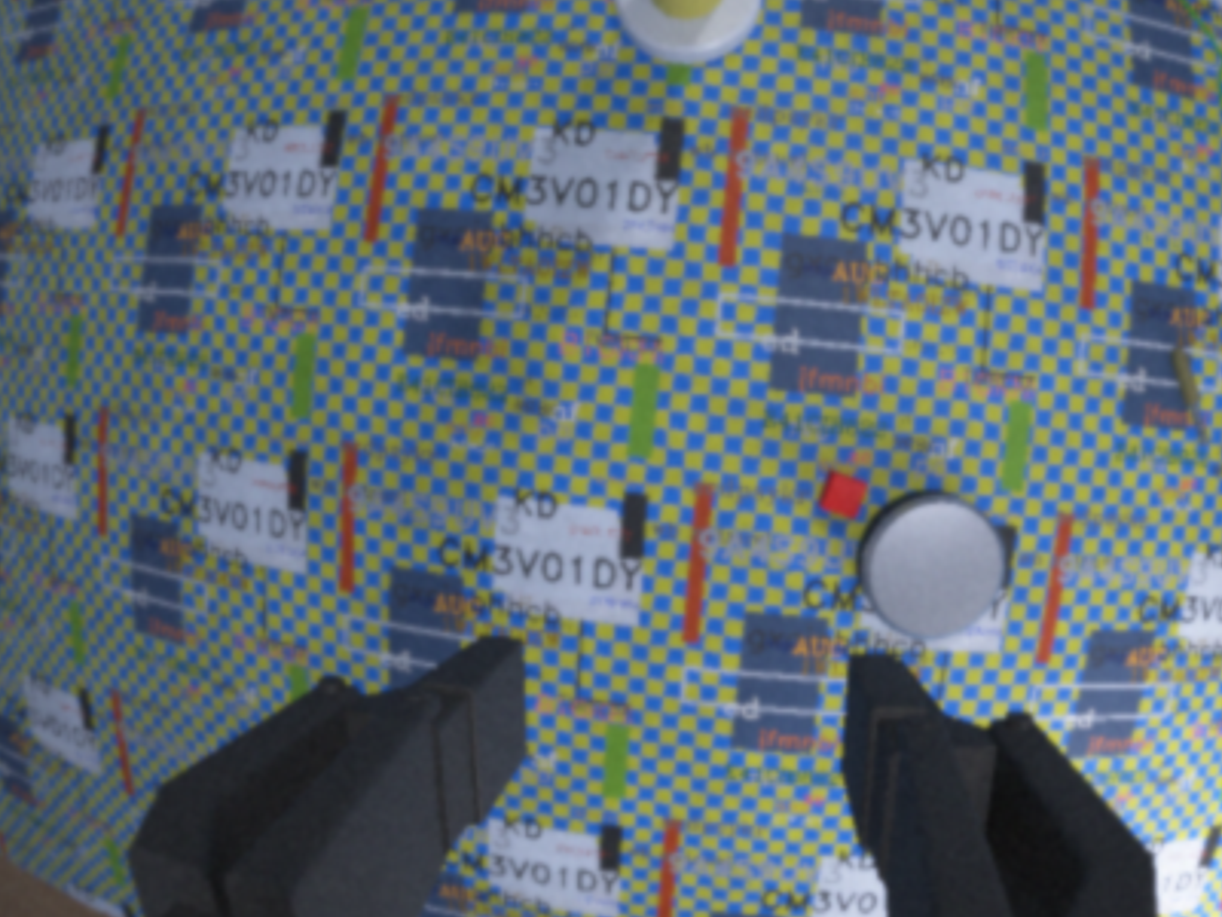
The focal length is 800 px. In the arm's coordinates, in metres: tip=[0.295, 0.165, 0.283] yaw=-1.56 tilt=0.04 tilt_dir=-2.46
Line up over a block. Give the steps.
Block: at (841, 493)
Spot straight below the gripper: (716, 490)
Gap right in the picture ≈ 0.071 m
Gap up in the picture ≈ 0.003 m
Picture right, in the arm's axes = (cos(yaw), sin(yaw)) = (cos(-1.56), sin(-1.56)) = (0.011, -1.000)
Picture up, in the arm's axes = (-sin(yaw), cos(yaw)) = (1.000, 0.011)
Move = gap right · picture right + gap up · picture up = 0.071 · (0.011, -1.000) + 0.003 · (1.000, 0.011) = (0.004, -0.071) m
New position = tip + move = (0.295, 0.165) + (0.004, -0.071) = (0.299, 0.094) m
Distance to move = √(0.004² + (-0.071)²) = 0.071 m
Lined up to begin with (within 0.02 m)? 0.071 ≥ 0.02, so no
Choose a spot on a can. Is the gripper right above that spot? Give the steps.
Can: at (930, 563)
Spot straight below the gripper: (716, 490)
Gap right in the picture ≈ 0.122 m
Gap up in the picture ≈ -0.033 m
Picture right, in the arm's axes = (cos(yaw), sin(yaw)) = (cos(-1.56), sin(-1.56)) = (0.011, -1.000)
Picture up, in the arm's axes = (-sin(yaw), cos(yaw)) = (1.000, 0.011)
Move = gap right · picture right + gap up · picture up = 0.122 · (0.011, -1.000) + (-0.033) · (1.000, 0.011) = (-0.032, -0.122) m
New position = tip + move = (0.295, 0.165) + (-0.032, -0.122) = (0.263, 0.043) m
Distance to move = √((-0.032)² + (-0.122)²) = 0.126 m
Lined up (within 0.02 m)? 0.126 ≥ 0.02, so no
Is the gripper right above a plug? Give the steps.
Plug: at (1189, 389)
Spot straight below the gripper: (716, 490)
Gap right in the picture ≈ 0.299 m
Gap up in the picture ≈ 0.069 m
Picture right, in the arm's axes = (cos(yaw), sin(yaw)) = (cos(-1.56), sin(-1.56)) = (0.011, -1.000)
Picture up, in the arm's axes = (-sin(yaw), cos(yaw)) = (1.000, 0.011)
Move = gap right · picture right + gap up · picture up = 0.299 · (0.011, -1.000) + 0.069 · (1.000, 0.011) = (0.072, -0.298) m
New position = tip + move = (0.295, 0.165) + (0.072, -0.298) = (0.367, -0.133) m
Distance to move = √(0.072² + (-0.298)²) = 0.307 m
Lined up (within 0.02 m)? 0.307 ≥ 0.02, so no
